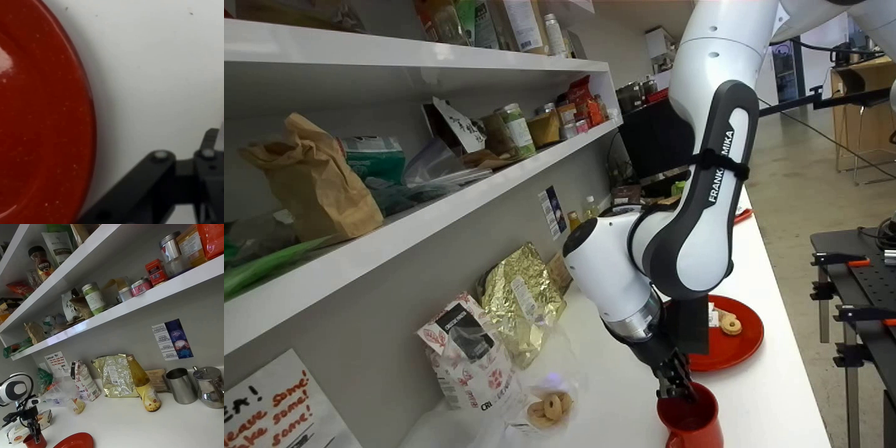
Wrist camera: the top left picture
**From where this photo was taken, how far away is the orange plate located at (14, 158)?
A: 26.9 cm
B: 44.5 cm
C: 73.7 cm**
A

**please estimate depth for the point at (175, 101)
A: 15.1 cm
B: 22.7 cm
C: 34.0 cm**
B

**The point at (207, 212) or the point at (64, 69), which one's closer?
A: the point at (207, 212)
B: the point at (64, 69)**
A

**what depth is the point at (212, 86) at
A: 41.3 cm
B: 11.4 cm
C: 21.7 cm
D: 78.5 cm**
C

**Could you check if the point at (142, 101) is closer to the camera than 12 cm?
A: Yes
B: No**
B

